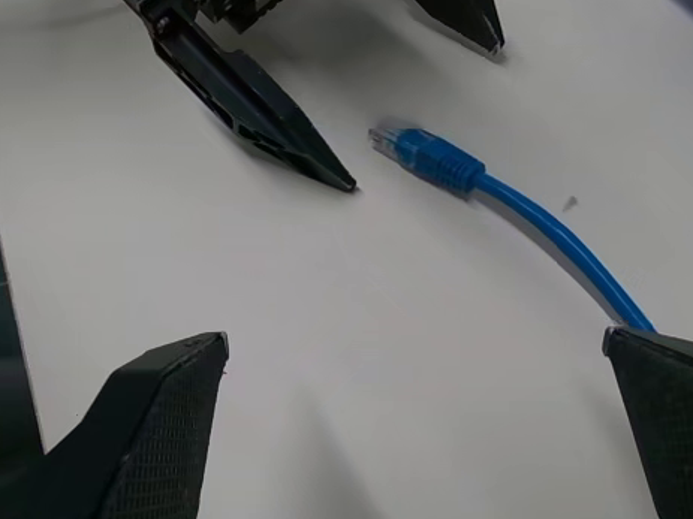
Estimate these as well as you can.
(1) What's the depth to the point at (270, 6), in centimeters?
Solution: 20.1 cm
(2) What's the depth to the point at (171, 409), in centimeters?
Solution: 7.5 cm
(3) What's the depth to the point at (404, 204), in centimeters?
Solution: 18.6 cm
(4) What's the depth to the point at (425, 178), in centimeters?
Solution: 19.0 cm
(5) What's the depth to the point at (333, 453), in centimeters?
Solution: 14.6 cm
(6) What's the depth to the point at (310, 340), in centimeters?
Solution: 16.4 cm
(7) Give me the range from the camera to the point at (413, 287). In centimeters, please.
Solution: 17.0 cm
